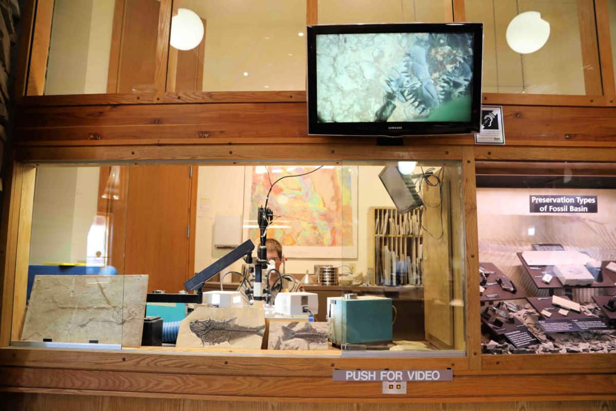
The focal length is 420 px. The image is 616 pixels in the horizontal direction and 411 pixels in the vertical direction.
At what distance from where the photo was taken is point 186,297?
274cm

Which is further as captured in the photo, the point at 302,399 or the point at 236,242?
the point at 236,242

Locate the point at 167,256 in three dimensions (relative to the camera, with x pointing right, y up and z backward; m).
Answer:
(-1.64, -0.60, -4.86)

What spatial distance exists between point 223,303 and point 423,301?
3.96 feet

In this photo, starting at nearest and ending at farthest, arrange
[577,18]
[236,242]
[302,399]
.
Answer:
[302,399], [577,18], [236,242]

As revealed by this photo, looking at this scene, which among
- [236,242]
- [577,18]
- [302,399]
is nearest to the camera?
[302,399]

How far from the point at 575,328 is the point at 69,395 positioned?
112 inches

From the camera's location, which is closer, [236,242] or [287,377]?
[287,377]

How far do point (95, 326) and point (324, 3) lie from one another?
7.79 ft

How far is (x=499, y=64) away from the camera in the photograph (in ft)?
8.39

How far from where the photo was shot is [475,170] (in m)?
2.35

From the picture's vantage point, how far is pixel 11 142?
8.21 ft

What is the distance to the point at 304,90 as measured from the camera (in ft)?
8.09

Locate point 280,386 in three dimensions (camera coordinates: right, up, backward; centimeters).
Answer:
(-14, -95, -219)

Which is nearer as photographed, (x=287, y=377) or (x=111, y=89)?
(x=287, y=377)

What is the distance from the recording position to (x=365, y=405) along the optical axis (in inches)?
87.0

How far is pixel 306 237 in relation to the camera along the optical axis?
5.93 m

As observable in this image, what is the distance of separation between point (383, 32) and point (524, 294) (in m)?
1.70

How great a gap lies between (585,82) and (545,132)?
0.47 m

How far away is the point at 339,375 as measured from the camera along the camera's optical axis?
2.17 m

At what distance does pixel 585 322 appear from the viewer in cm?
236

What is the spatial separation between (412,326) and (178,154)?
168cm

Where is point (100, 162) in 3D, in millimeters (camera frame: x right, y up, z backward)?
(-1244, 261, -2504)
